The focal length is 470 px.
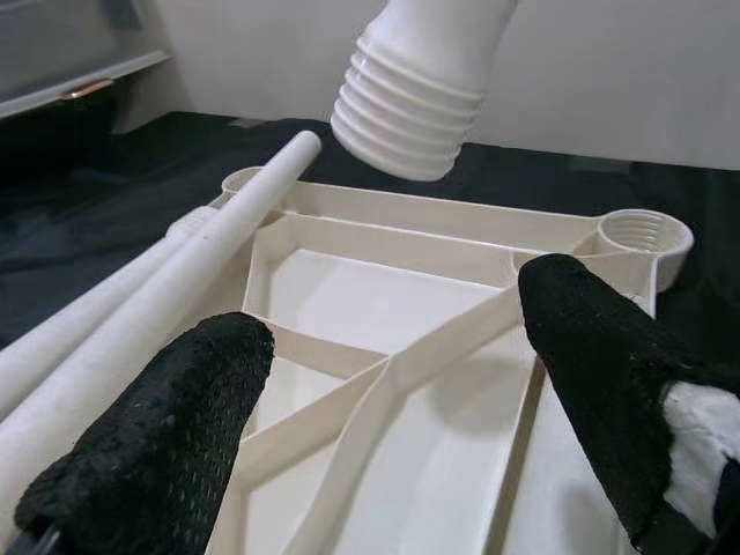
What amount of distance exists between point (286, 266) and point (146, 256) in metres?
0.097

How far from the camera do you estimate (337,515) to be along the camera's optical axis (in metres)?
0.187

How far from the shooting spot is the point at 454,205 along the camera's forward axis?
0.367 metres

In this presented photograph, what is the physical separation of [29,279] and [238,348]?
445 mm

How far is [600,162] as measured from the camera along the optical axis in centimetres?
47.6

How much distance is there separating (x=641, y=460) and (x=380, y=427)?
0.533 ft

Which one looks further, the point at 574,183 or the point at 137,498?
the point at 574,183

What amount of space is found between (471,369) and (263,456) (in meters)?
0.111

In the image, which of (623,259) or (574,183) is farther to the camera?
(574,183)

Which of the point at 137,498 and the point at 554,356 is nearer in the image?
the point at 137,498

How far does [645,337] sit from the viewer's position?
0.222 feet

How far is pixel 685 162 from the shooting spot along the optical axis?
0.452 m

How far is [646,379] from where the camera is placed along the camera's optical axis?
6.4cm

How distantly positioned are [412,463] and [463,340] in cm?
7.6

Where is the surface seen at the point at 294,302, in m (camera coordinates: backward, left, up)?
(-0.319, 0.055, -0.011)

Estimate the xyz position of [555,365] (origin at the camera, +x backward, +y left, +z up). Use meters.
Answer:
(-0.089, -0.034, -0.015)

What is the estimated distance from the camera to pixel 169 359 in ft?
0.247

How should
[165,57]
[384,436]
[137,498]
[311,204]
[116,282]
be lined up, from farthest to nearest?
[165,57]
[311,204]
[116,282]
[384,436]
[137,498]

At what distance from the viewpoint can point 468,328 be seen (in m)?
0.255

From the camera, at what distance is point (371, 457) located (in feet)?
0.679

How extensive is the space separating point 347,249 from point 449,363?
0.460 feet

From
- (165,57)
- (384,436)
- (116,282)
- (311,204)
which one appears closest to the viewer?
(384,436)

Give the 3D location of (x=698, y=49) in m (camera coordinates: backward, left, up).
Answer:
(-0.398, -0.279, 0.205)
